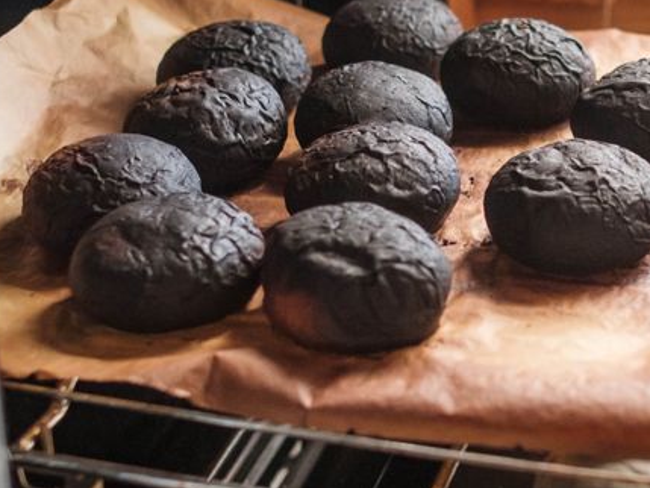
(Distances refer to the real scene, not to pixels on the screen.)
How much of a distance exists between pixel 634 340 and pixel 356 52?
452 millimetres

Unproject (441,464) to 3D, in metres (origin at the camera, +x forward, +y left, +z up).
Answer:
(1.12, -0.09, -0.17)

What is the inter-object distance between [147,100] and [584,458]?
0.48 meters

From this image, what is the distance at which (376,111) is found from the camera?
1116 mm

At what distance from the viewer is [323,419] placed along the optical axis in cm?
82

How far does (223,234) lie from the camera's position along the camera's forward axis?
3.05 feet

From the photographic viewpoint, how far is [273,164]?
1.16m

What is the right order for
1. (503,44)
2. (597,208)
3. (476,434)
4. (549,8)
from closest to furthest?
(476,434)
(597,208)
(503,44)
(549,8)

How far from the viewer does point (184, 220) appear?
0.93 metres

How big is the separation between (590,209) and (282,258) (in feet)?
0.66

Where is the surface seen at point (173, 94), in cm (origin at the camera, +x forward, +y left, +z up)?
(111, 11, 11)

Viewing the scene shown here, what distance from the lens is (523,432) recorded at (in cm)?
79

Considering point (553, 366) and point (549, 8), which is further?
point (549, 8)

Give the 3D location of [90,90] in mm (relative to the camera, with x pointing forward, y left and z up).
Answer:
(1214, 185, 122)

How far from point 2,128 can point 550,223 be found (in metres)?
0.45

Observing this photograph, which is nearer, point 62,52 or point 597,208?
point 597,208

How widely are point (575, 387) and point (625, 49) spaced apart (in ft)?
1.92

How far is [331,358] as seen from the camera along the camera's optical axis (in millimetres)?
869

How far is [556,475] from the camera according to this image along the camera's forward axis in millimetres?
764

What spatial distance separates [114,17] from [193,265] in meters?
0.43

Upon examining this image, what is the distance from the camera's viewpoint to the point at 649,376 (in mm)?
805

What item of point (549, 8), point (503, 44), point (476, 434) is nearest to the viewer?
point (476, 434)

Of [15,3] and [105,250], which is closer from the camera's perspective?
[105,250]
